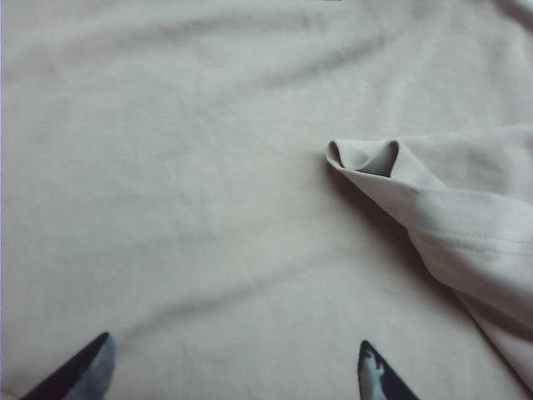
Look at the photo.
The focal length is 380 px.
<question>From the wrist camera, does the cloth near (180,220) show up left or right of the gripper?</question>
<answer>left</answer>
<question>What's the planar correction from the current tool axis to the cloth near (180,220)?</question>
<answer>45 mm to the left; 41 mm down</answer>
